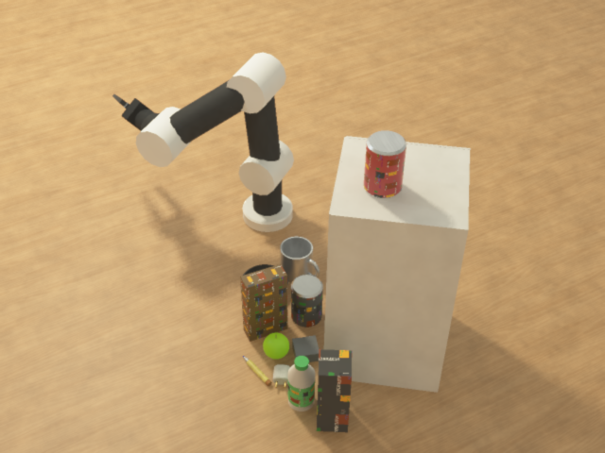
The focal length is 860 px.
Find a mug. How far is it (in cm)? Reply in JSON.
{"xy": [298, 252], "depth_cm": 216.5}
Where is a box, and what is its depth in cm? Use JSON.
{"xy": [334, 390], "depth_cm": 171.2}
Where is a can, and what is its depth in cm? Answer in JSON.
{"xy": [306, 300], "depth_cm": 195.6}
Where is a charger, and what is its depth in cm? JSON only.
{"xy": [281, 375], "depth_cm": 188.8}
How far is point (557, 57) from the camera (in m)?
2.922
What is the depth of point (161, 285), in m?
2.121
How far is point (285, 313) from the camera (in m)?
1.980
